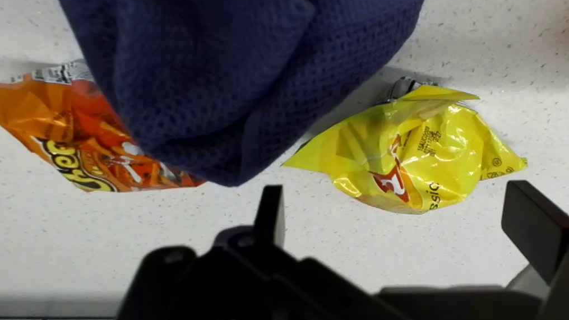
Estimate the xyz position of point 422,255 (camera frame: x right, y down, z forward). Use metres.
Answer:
(0.151, 0.105, 0.441)

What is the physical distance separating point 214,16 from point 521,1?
0.169m

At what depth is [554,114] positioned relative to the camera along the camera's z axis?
27.8 cm

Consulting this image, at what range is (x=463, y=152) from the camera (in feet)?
0.918

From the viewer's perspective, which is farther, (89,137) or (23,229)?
(23,229)

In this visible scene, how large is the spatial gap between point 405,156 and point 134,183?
0.177m

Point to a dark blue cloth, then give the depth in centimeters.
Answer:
[223,62], 16.1 centimeters

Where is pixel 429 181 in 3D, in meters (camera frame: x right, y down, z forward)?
(0.103, 0.016, 0.285)

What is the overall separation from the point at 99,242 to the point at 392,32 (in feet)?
1.207

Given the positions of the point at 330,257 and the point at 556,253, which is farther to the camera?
the point at 330,257

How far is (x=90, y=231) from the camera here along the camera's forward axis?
0.406 meters

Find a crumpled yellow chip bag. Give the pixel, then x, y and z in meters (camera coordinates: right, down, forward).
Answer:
(431, 146), at (0.102, -0.009, 0.277)

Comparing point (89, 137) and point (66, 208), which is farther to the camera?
point (66, 208)

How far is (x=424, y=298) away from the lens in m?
0.093

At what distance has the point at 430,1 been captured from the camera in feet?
0.713

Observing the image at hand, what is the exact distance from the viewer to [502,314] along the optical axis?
0.282 feet

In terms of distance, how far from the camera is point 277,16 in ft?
0.484

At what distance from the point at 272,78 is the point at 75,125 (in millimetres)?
131

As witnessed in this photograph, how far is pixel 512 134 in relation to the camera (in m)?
0.295
